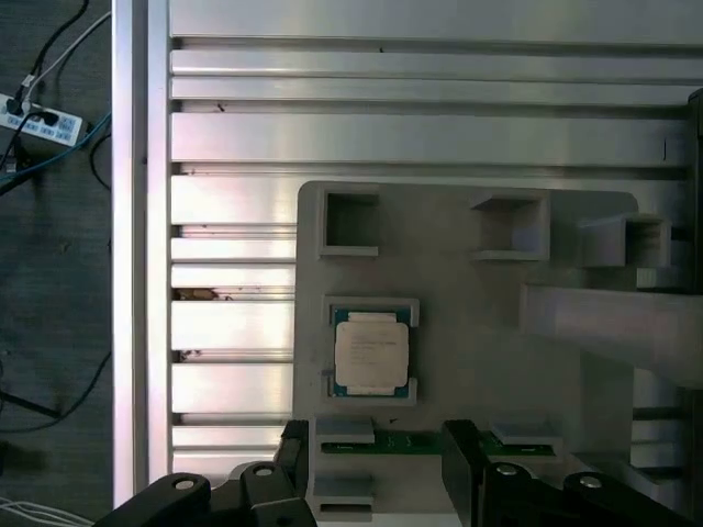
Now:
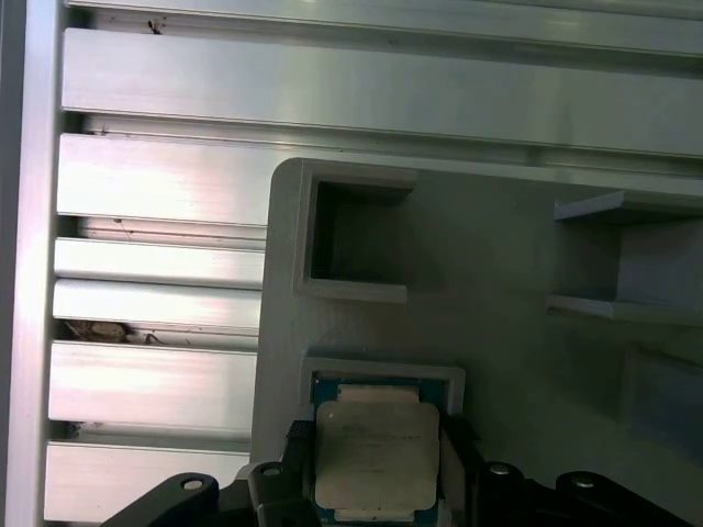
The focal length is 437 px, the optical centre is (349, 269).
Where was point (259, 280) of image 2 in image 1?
[293, 256]
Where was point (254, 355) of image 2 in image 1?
[292, 302]
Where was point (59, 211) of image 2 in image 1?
[172, 221]
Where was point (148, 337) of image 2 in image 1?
[227, 298]
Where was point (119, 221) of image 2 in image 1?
[205, 226]
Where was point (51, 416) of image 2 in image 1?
[173, 348]
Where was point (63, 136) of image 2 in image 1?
[173, 177]
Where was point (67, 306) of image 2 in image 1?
[179, 280]
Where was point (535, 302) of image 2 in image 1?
[461, 257]
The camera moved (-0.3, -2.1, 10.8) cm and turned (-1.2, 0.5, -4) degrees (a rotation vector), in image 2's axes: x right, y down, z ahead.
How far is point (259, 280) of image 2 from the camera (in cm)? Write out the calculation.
Match in image 1: (293, 256)
Lens distortion: small
Without the rotation = (293, 256) rotated by (1.2, -0.5, 4) degrees = (290, 243)
Shift in y = 243 - 280 = -37 px
Pixels from centre = 243 - 269 = -26 px
Depth = (focal length * move down - pixels from centre * move ahead) / shift = (437 * (-2.1) - (-26) * 10.8) / (-37) = (-917.7 - (-280.8)) / (-37) = -636.9 / (-37) = 17.2 cm
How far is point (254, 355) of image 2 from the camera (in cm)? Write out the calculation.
Match in image 1: (292, 302)
Lens distortion: small
Without the rotation = (292, 302) rotated by (1.2, -0.5, 4) degrees = (286, 289)
Shift in y = 289 - 355 = -66 px
Pixels from centre = 289 - 269 = 20 px
Depth = (focal length * move down - pixels from centre * move ahead) / shift = (437 * (-2.1) - 20 * 10.8) / (-66) = (-917.7 - 216) / (-66) = -1133.7 / (-66) = 17.2 cm
